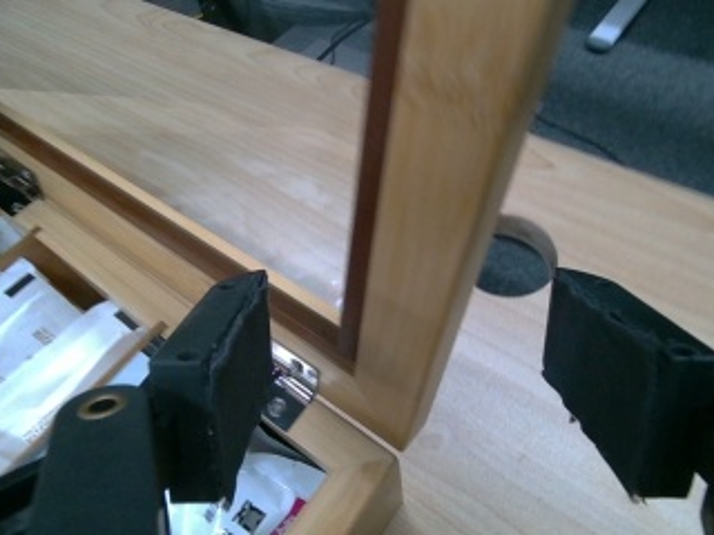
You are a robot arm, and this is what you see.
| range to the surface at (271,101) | 0.32 meters |
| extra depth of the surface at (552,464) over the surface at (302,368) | 0.05 meters |
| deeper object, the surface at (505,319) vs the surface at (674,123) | The surface at (674,123) |
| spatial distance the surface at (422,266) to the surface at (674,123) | 1.37 meters |
